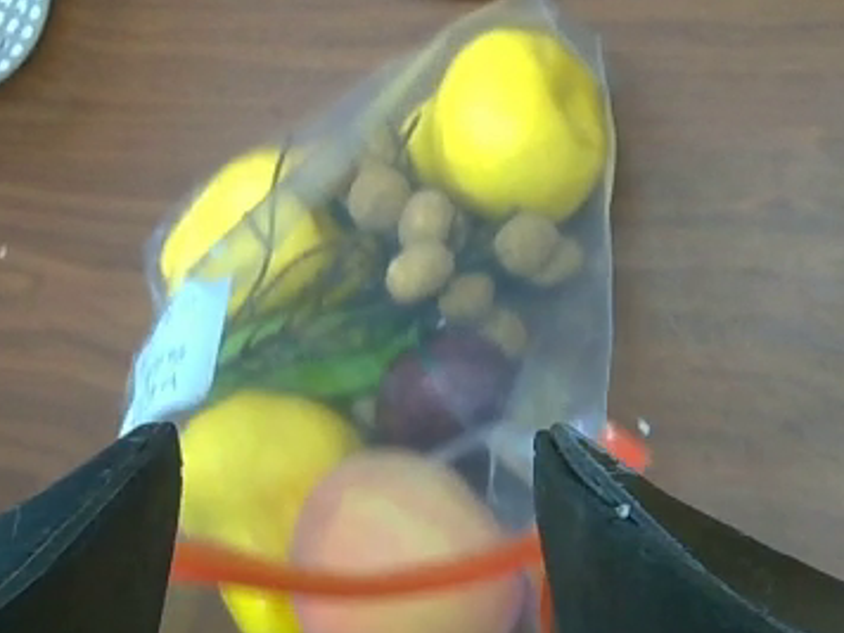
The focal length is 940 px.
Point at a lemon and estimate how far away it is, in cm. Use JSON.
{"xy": [518, 131], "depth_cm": 33.3}
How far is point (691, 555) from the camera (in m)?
0.091
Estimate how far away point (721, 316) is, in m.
0.358
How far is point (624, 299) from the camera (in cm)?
37.4
